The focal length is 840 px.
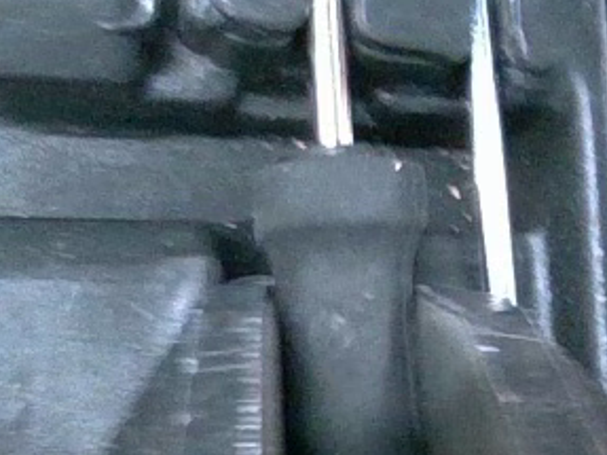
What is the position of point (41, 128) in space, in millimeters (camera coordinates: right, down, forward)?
(-33, -12, 106)

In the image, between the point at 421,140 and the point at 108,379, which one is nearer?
the point at 108,379

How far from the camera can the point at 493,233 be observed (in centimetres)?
10.4

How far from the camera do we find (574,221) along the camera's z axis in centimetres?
10.8

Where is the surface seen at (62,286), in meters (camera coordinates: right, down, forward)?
(-0.026, 0.006, 0.090)

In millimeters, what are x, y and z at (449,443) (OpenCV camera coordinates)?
(14, 20, 79)

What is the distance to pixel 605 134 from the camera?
0.109 metres

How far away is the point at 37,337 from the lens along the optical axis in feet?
0.286

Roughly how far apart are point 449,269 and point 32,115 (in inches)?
2.14

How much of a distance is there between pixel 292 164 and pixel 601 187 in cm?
4.3

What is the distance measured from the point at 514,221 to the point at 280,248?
0.038 m

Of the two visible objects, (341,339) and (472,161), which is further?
(472,161)

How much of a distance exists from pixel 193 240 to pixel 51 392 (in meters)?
0.023

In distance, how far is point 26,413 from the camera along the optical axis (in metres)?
0.085

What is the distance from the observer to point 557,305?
0.109 metres

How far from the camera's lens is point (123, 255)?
0.093 metres

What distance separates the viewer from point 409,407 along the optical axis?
86mm

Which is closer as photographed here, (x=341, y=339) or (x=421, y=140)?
(x=341, y=339)

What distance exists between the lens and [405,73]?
0.360 feet

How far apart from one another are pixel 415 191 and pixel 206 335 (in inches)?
1.04
